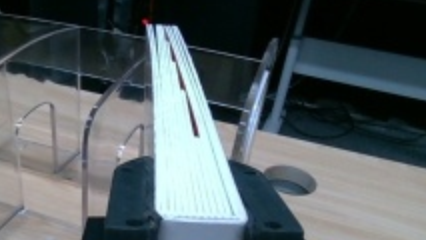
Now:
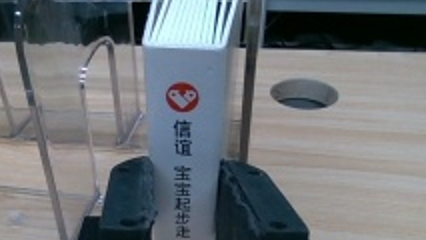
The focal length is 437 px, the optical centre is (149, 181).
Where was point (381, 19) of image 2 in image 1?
[398, 99]
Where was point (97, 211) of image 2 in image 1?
out of view
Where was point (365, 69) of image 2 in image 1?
[344, 167]
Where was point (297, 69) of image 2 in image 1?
[289, 156]
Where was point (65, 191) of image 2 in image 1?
hidden
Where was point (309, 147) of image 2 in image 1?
hidden
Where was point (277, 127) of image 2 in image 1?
hidden
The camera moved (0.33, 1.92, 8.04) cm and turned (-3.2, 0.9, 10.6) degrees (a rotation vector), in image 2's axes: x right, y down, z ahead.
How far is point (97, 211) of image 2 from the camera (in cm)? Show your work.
Match in image 1: out of view, so can't triangulate
Depth ≈ 23.6 cm
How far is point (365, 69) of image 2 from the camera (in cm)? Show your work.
Match in image 1: (344, 167)
Lens distortion: small
Without the rotation = (344, 167) rotated by (3.2, -0.9, -10.6) degrees = (329, 108)
Parallax in y = 108 - 69 = 39 px
Pixels from centre = 108 - 181 = -73 px
Depth = (focal length · move down - pixels from centre · move ahead) / parallax = (437 · 1.92 - (-73) · 8.04) / 39 = (839.04 - (-586.92)) / 39 = 1425.96 / 39 = 36.6 cm
